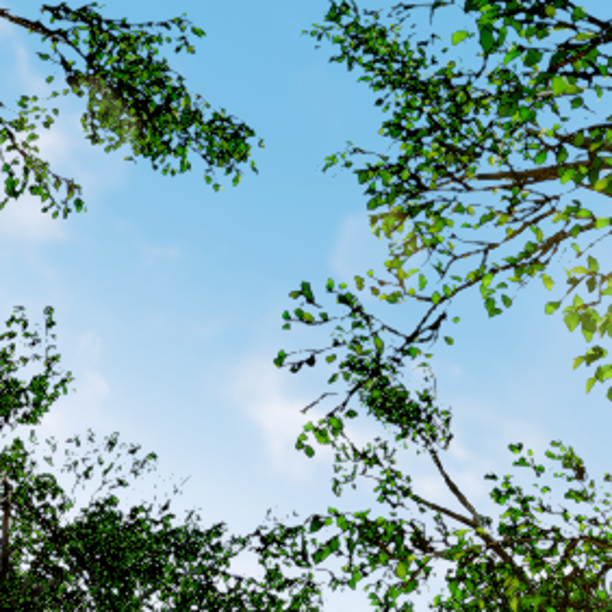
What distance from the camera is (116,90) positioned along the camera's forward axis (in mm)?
11480

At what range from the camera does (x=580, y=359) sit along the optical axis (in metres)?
5.24

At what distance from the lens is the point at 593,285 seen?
5.27 metres

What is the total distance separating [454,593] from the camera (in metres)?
5.95

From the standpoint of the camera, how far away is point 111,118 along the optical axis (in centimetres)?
1191
